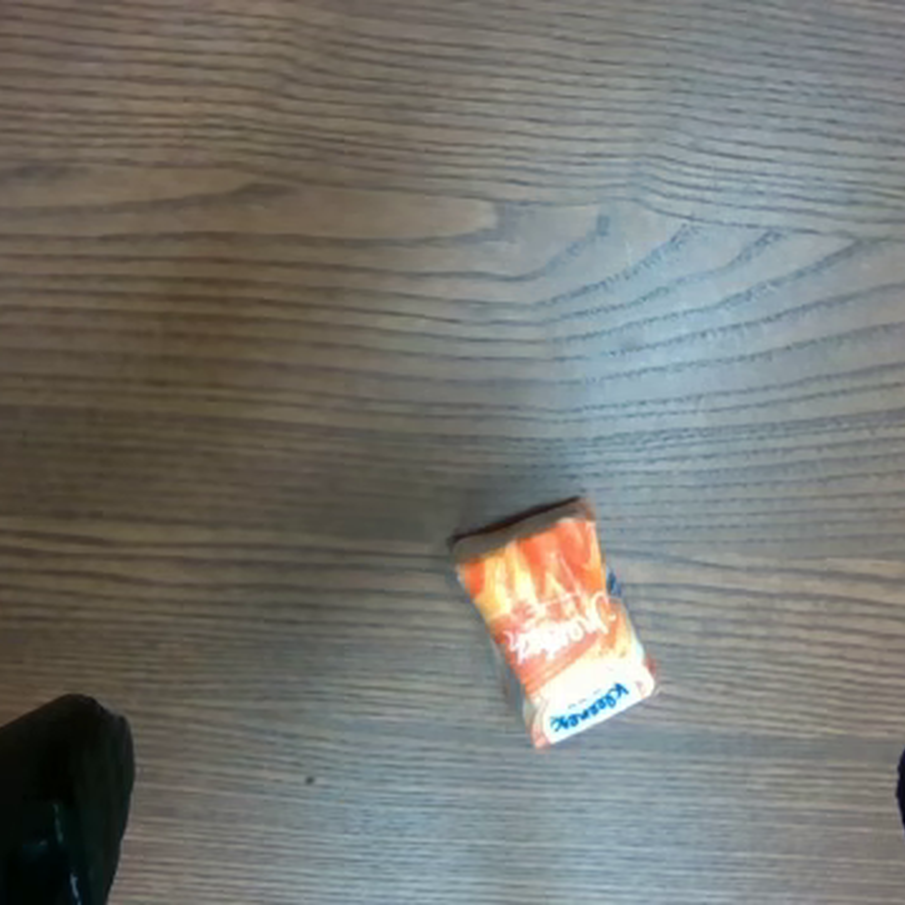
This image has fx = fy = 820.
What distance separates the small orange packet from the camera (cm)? It's 27.5 cm away.
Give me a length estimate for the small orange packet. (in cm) Roughly 7.5 cm at its longest.
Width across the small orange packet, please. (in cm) The small orange packet: about 4.4 cm.
